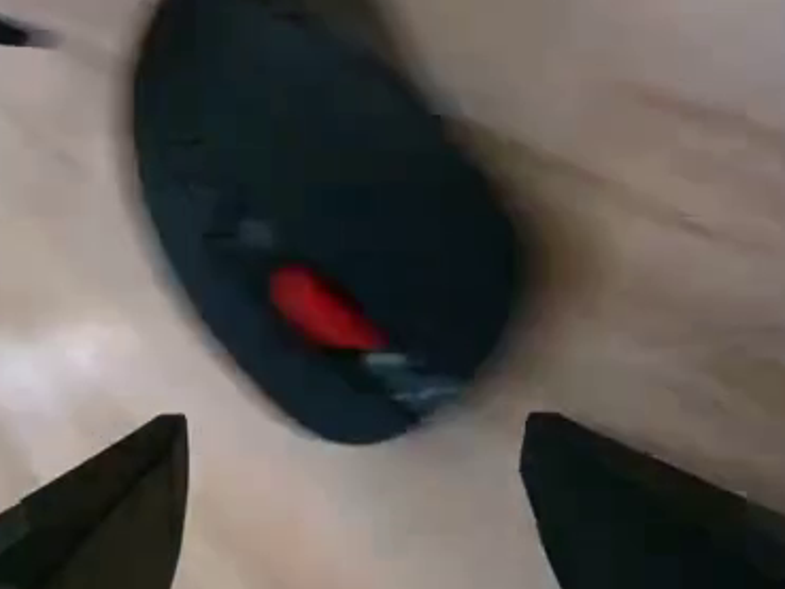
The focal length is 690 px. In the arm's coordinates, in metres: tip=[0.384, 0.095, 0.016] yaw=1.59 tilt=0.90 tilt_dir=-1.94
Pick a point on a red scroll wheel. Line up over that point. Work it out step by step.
Red scroll wheel: pixel (320, 309)
Spot straight below the gripper: (395, 437)
Error right in the picture ~ -0.010 m
Error up in the picture ~ 0.021 m
Picture right, in the arm's axes = (cos(yaw), sin(yaw)) = (cos(1.59), sin(1.59)) = (-0.019, 1.000)
Picture up, in the arm's axes = (-sin(yaw), cos(yaw)) = (-1.000, -0.019)
Move = error right * picture right + error up * picture up = -0.010 * (-0.019, 1.000) + 0.021 * (-1.000, -0.019) = (-0.021, -0.010) m
New position = tip + move = (0.384, 0.095) + (-0.021, -0.010) = (0.363, 0.085) m
Distance to move = sqrt((-0.021)**2 + (-0.010)**2) = 0.023 m
Lined up already (within 0.02 m)? 0.023 >= 0.02, so no
